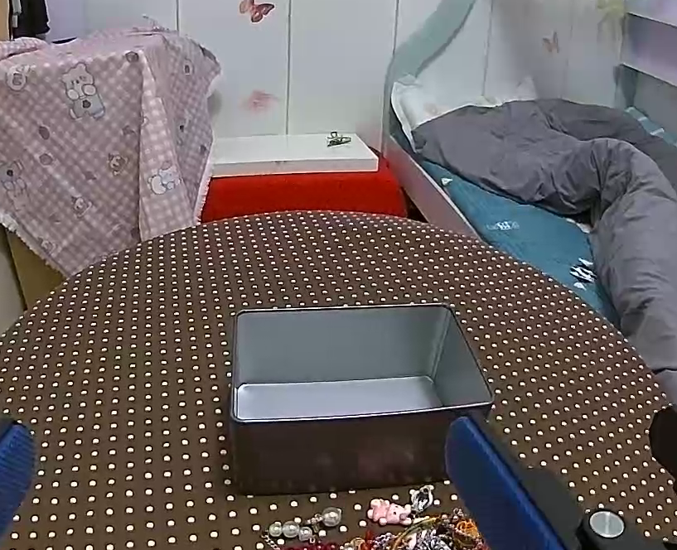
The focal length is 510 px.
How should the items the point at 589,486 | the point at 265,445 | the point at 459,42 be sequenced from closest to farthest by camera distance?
the point at 265,445 < the point at 589,486 < the point at 459,42

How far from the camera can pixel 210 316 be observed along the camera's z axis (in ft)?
1.368

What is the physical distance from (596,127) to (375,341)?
1578mm

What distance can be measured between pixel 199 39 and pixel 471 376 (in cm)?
166.3

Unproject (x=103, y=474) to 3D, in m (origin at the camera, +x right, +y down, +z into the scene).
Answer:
(-0.139, 0.124, 0.273)

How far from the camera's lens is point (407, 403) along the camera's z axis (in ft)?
1.143

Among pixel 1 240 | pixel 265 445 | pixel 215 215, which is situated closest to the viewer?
pixel 265 445

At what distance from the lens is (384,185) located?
166.7cm

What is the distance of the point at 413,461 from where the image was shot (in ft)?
0.914

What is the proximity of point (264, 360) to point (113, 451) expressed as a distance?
0.118 metres

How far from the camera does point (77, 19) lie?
1.372 metres

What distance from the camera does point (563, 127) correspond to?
5.140ft

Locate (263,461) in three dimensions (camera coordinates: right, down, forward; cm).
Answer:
(-3.7, 10.0, 26.0)

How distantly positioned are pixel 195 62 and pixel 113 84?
1.627 ft

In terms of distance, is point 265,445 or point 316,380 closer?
point 265,445

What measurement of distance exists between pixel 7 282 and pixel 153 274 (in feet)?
3.186

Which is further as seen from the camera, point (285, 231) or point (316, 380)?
point (285, 231)

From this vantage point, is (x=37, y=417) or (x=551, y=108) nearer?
(x=37, y=417)

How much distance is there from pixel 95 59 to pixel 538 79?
5.614 ft

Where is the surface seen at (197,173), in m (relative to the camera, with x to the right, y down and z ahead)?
(-0.428, -0.316, 1.516)

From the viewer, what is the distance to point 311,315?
325 mm

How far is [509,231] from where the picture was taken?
121.6 centimetres

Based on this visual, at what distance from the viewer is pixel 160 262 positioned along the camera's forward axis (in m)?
0.481
